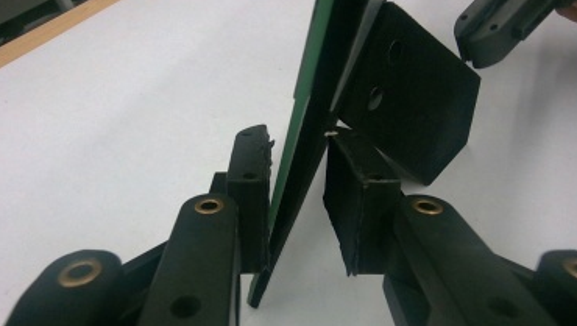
**Question:** Is there a green-edged panel in view? Return a boolean.
**Answer:** true

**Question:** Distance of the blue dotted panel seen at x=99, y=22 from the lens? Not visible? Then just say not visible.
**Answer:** not visible

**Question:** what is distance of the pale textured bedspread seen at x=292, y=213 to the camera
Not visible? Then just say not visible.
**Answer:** not visible

**Question:** Could you estimate how far the spot at pixel x=161, y=64 is from the camera?
**Answer:** 30.2 cm or so.

